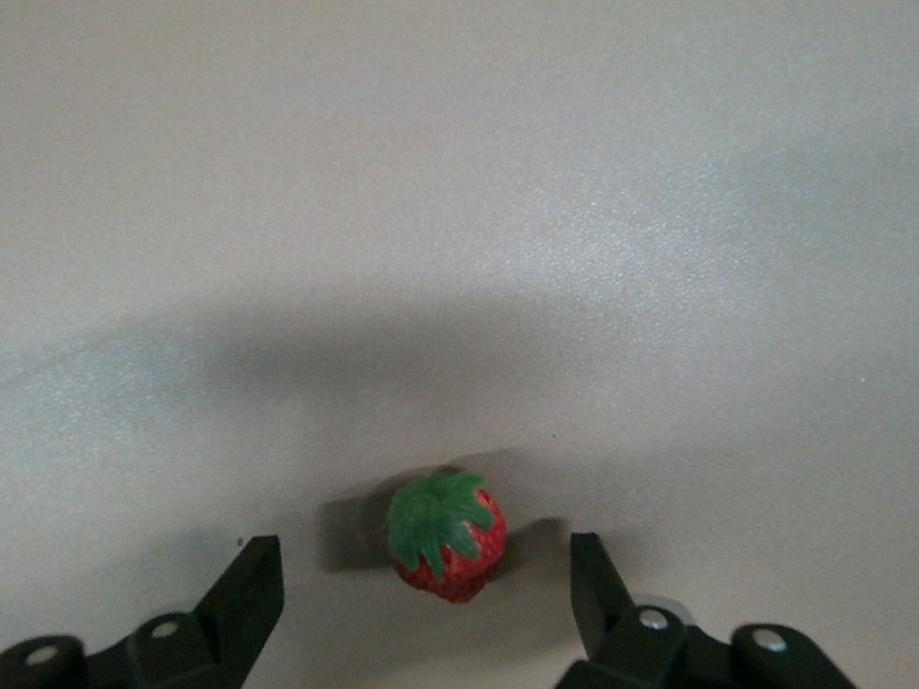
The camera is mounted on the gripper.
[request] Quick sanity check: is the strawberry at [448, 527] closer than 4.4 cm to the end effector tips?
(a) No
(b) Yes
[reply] (b)
